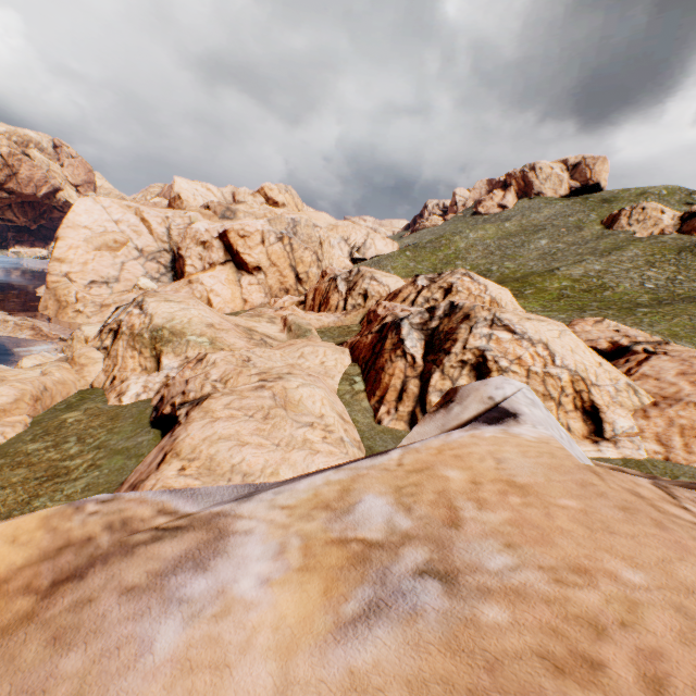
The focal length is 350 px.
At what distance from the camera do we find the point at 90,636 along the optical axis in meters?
2.33

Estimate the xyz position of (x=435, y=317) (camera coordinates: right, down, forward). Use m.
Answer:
(5.49, -1.94, 21.83)

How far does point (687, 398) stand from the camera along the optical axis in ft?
48.7

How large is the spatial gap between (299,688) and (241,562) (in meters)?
1.08

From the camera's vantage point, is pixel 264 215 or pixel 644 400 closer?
pixel 644 400

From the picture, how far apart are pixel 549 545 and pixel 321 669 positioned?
1902 mm

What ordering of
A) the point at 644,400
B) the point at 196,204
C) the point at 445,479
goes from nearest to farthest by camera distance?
the point at 445,479 → the point at 644,400 → the point at 196,204

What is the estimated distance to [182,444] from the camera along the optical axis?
41.0 ft

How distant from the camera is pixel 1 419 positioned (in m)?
19.2

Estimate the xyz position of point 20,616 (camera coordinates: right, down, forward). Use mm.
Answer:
(-2416, 1975, 2564)

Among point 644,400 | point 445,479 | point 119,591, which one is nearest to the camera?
point 119,591

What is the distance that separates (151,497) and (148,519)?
306 millimetres

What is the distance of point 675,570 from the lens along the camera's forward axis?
2400 mm

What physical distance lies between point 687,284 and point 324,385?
50.8m

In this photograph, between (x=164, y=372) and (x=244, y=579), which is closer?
(x=244, y=579)

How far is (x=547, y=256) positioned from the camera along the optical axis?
216 feet

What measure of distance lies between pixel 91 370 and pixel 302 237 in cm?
4846

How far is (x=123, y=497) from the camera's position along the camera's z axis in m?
3.66

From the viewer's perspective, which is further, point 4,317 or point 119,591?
point 4,317

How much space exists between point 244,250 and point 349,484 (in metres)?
63.4

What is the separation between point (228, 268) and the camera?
2461 inches

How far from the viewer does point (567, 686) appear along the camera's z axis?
1.84m

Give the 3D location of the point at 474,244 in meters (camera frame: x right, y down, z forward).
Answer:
(28.65, -23.48, 78.69)
